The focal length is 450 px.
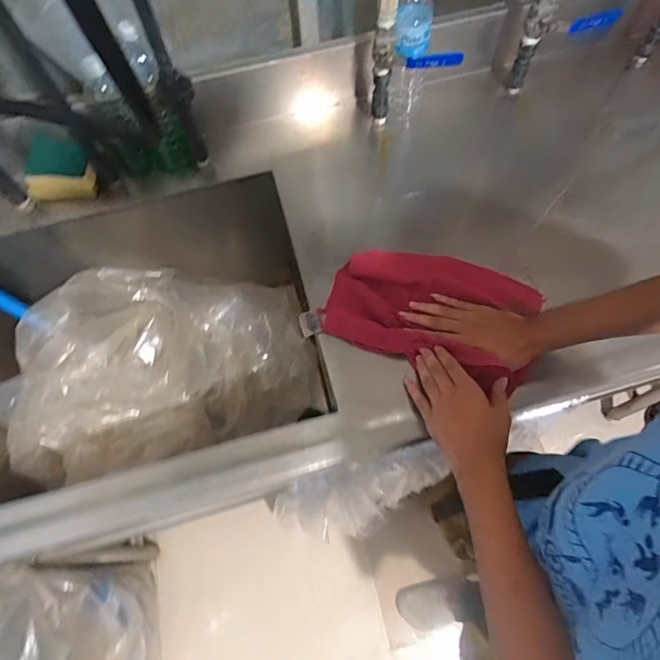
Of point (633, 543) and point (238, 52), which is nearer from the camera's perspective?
point (633, 543)

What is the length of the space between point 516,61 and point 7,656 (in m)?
1.22

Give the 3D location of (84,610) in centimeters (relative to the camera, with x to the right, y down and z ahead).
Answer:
(-42.2, 48.2, 76.7)

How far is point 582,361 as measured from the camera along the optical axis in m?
0.58

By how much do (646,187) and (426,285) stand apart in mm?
838

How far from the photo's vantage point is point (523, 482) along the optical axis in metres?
0.56

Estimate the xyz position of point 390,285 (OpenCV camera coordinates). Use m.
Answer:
(0.086, -0.063, 0.634)

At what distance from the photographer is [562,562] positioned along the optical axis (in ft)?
1.22

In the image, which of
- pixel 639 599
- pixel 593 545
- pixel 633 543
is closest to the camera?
pixel 639 599

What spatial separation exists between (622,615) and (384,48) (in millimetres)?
695

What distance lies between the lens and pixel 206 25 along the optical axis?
0.78m

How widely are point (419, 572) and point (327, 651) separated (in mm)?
322

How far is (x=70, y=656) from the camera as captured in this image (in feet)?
2.32

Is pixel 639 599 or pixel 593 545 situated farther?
pixel 593 545

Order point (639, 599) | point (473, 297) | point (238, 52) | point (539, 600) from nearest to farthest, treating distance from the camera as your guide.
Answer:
1. point (639, 599)
2. point (539, 600)
3. point (473, 297)
4. point (238, 52)

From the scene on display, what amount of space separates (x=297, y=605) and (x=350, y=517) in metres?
0.53

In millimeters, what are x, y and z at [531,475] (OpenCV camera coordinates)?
(248, 178, 548)

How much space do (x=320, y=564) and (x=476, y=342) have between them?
0.99m

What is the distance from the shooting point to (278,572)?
129.8 cm

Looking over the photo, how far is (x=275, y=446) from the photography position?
1.822 ft

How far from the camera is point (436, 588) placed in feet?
3.97

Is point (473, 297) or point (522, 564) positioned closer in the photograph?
point (522, 564)

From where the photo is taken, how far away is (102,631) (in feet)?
2.58
